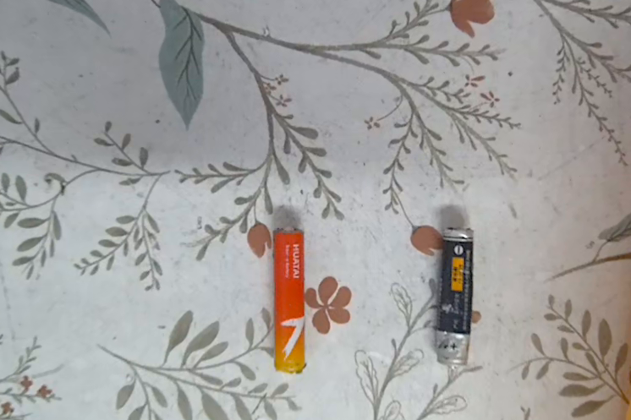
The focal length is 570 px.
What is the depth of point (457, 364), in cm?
18.6
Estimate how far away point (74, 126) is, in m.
0.191
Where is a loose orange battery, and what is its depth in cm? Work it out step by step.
Position in the image: (291, 299)
Edge pixels: (288, 226), (291, 373)
Size in the image = √((291 − 288)² + (373 − 226)²) = 147 px
Actual size ≈ 4.5 cm
Distance from the camera = focal length × actual size / size in the image = 570 × 4.5 / 147 = 17.4 cm
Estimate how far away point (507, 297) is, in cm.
19.4
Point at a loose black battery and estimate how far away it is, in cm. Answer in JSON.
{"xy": [455, 296], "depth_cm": 18.6}
